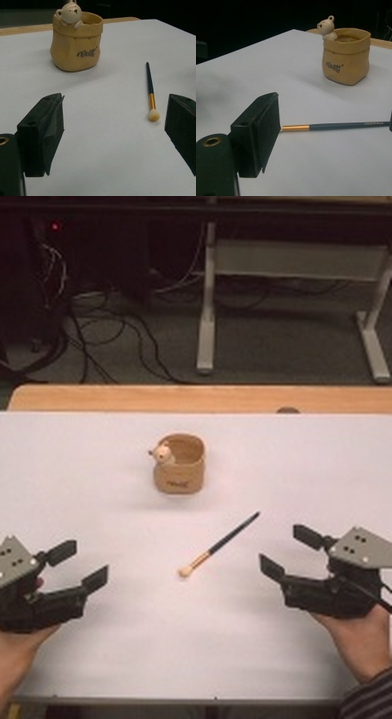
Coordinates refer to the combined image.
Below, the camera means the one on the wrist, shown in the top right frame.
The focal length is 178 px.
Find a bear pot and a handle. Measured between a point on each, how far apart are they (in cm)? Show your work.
Bear pot: at (346, 56), depth: about 27.4 cm
Handle: at (347, 124), depth: about 22.8 cm
Gap in the image plane: about 9.9 cm
Depth gap = 27.4 - 22.8 = 4.6 cm
Straight-line distance = sqrt(gap in the image plane^2 + depth gap^2) = sqrt(9.9^2 + 4.6^2) = 10.9 cm
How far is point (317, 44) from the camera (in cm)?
47.8
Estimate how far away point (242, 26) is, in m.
0.674
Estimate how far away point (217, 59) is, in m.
0.457
